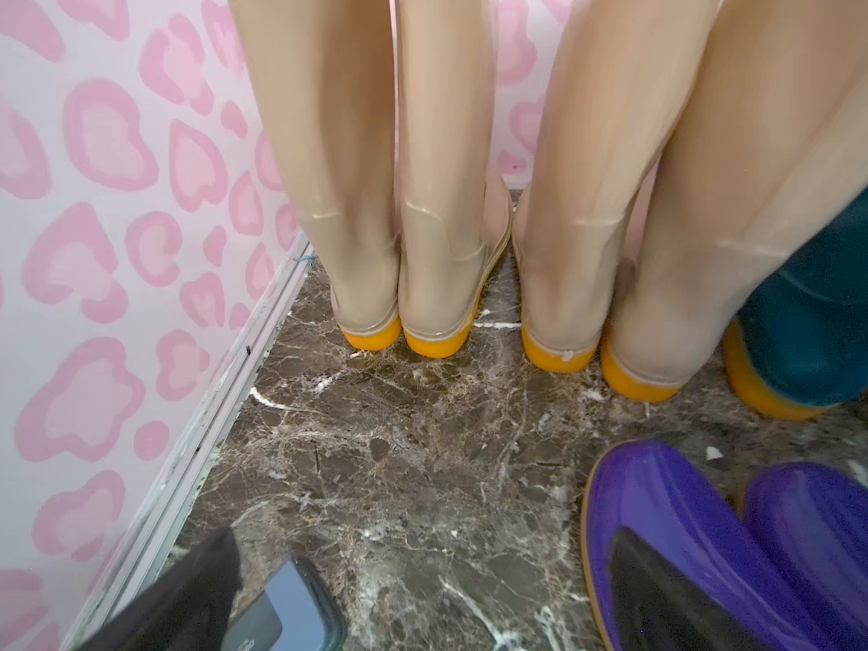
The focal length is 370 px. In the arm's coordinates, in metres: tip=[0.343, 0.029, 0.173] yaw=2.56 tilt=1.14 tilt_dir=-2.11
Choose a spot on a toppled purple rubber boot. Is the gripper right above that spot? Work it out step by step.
Toppled purple rubber boot: at (834, 569)
Going straight down, the gripper lands at: (446, 606)
Error right in the image ≈ 0.193 m
Error up in the image ≈ 0.007 m
Image right, in the arm's axes = (cos(yaw), sin(yaw)) = (cos(2.56), sin(2.56)) = (-0.836, 0.549)
Image up, in the arm's axes = (-sin(yaw), cos(yaw)) = (-0.549, -0.836)
Move = error right × image right + error up × image up = 0.193 × (-0.836, 0.549) + 0.007 × (-0.549, -0.836) = (-0.165, 0.100) m
Target = tip + move = (0.343, 0.029) + (-0.165, 0.100) = (0.178, 0.129) m
Distance to move = √((-0.165)² + 0.100²) = 0.193 m
Lined up (within 0.02 m)? 0.193 ≥ 0.02, so no
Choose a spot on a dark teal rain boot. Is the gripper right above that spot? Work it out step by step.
Dark teal rain boot: at (808, 360)
Going straight down, the gripper lands at: (446, 606)
Error right in the image ≈ 0.231 m
Error up in the image ≈ 0.108 m
Image right, in the arm's axes = (cos(yaw), sin(yaw)) = (cos(2.56), sin(2.56)) = (-0.836, 0.549)
Image up, in the arm's axes = (-sin(yaw), cos(yaw)) = (-0.549, -0.836)
Move = error right × image right + error up × image up = 0.231 × (-0.836, 0.549) + 0.108 × (-0.549, -0.836) = (-0.252, 0.037) m
Target = tip + move = (0.343, 0.029) + (-0.252, 0.037) = (0.091, 0.066) m
Distance to move = √((-0.252)² + 0.037²) = 0.255 m
Lined up (within 0.02 m)? 0.255 ≥ 0.02, so no
